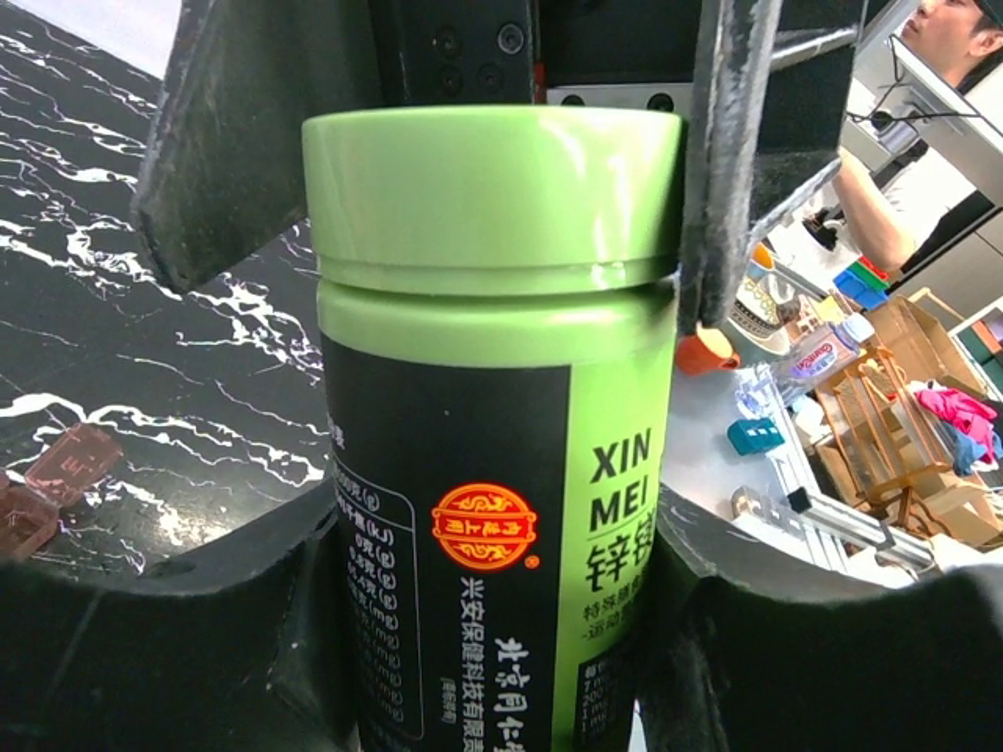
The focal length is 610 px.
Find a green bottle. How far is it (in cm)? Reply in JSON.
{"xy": [494, 390], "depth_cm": 6.9}
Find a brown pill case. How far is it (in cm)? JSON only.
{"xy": [63, 470], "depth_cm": 30.8}
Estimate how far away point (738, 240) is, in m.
0.067
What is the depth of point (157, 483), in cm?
35.8
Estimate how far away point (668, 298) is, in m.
0.079
